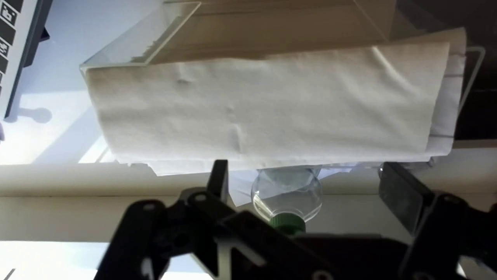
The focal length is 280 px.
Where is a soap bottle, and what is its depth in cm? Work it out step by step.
Pixel: (287, 193)
Edge pixels: (251, 200), (321, 200)
Apparent span = 321 − 251 = 70 px
Real span ≈ 6.3 cm
Depth = focal length × real span / apparent span = 280 × 6.3 / 70 = 25.2 cm
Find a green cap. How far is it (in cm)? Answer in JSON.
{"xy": [288, 223], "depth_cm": 21.9}
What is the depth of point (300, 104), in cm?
18.8
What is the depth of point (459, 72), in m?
0.168
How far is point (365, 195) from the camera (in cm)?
49.8
